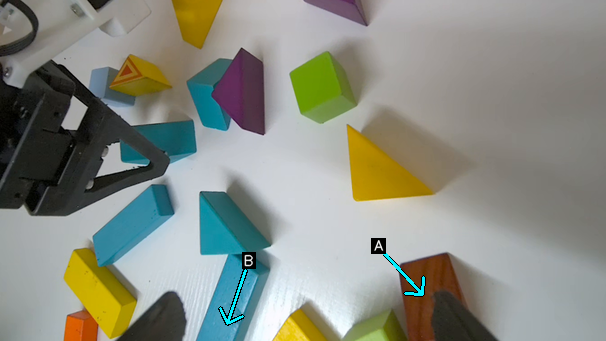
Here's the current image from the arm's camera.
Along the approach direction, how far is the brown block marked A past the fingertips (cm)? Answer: That'd be 4.8 centimetres.
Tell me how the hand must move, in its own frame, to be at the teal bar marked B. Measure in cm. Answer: About 5.3 centimetres left, 11.3 centimetres down and 7.2 centimetres forward.
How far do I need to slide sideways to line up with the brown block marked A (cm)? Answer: I'd say 6.3 centimetres right.
